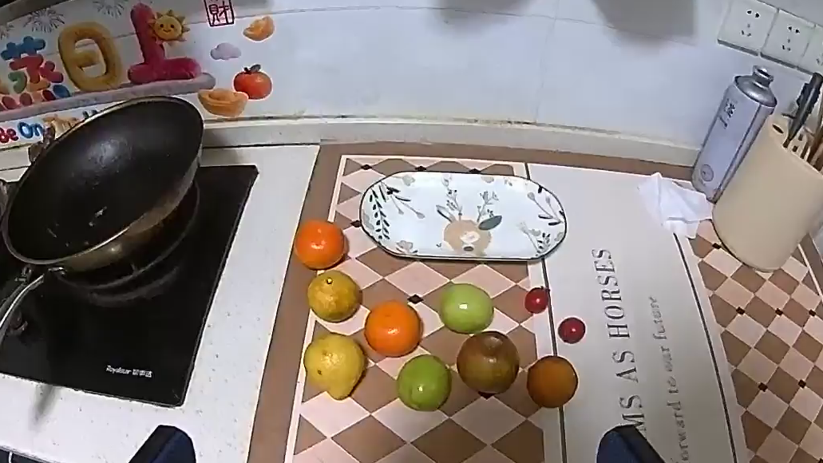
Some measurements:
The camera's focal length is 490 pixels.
- Suppose a caption reads 'the black wok appears on the right side of the yellow pear-shaped fruit located at (334,364)'. Is the caption in error?
- Yes
- Were the darker orange located at (551,380) exchanged with an item placed at the very middle of the picture, in which direction, right or left, would the darker orange located at (551,380) be carried?
- Left
- Pulling the black wok to centre it in the picture: is the trailing edge its left or right side?
- Left
- To crop this photo so the orange mandarin located at (320,244) stays in but the brown apple located at (488,362) is cut off, which side should I trim from, right or left?
- Right
- Moving the green apple located at (465,308) only sideways to close the gap with the orange mandarin located at (320,244), does it go left or right?
- Left
- From the camera's view, a person staring at the yellow pear-shaped fruit located at (334,364) hears 'look at the brown apple located at (488,362)'. Which way do they turn, right or left?
- Right
